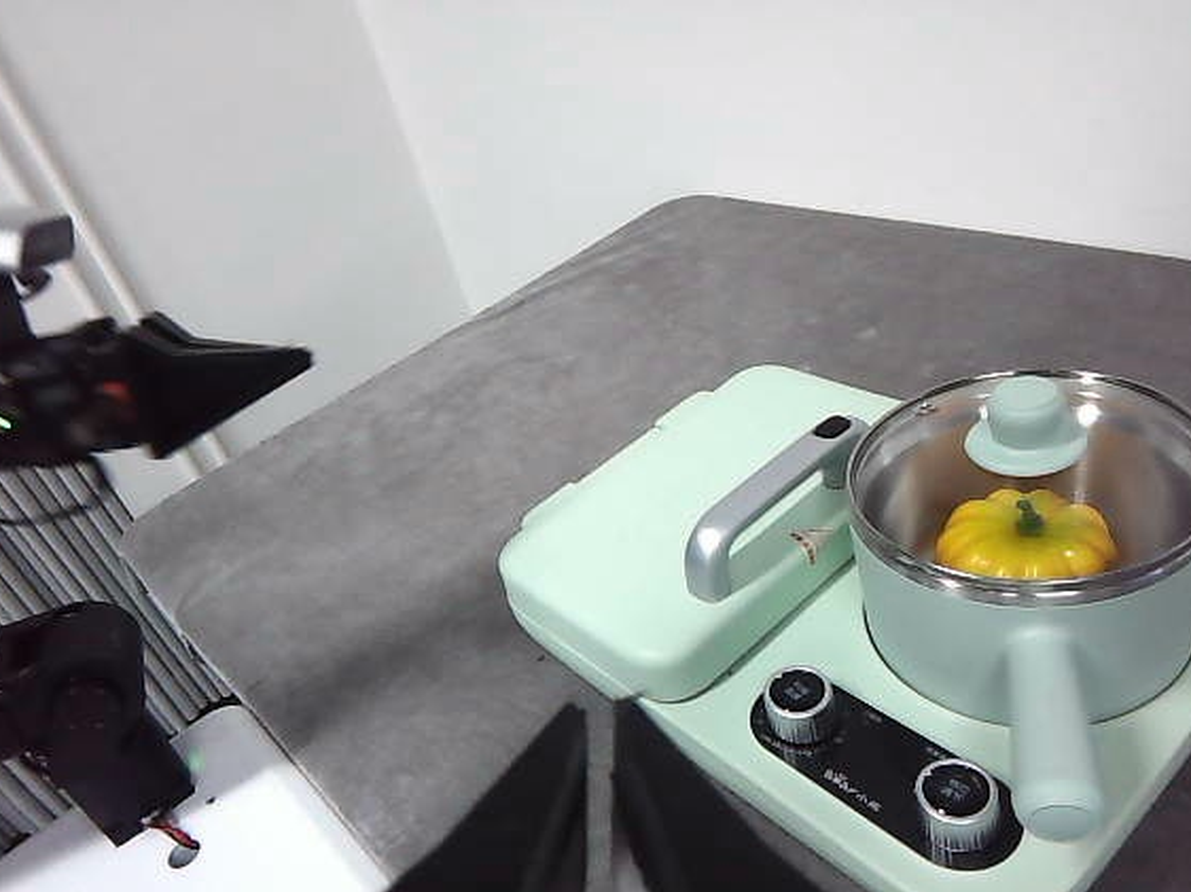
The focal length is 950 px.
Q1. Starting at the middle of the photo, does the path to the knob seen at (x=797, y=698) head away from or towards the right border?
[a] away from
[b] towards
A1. [b]

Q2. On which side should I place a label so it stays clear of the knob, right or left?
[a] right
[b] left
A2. [b]

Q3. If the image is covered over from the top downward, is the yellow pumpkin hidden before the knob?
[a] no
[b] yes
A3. [b]

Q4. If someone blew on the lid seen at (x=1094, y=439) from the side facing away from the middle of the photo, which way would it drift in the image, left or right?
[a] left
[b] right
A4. [a]

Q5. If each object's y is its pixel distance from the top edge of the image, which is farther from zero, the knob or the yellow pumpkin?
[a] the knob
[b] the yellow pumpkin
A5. [a]

